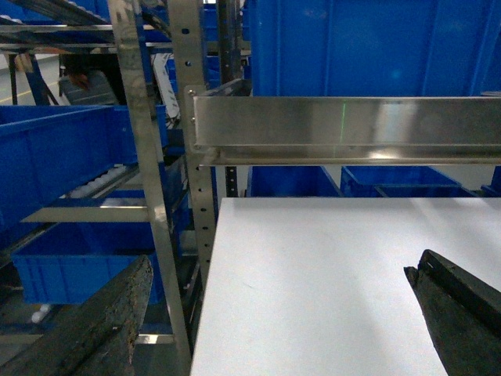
**Question:** How big is the sideways gap from the hand to the blue bin at (368,47), and which way? I need it in centimetres.
**Answer:** 14.2 to the right

**Question:** Determine if the end effector, advanced 20 centimeters along its pointing direction, would still be short of the blue bin at (368,47).
**Answer:** Yes

**Question:** wrist camera: gripper needs up or down to point at the blue bin at (368,47)?
**Answer:** up

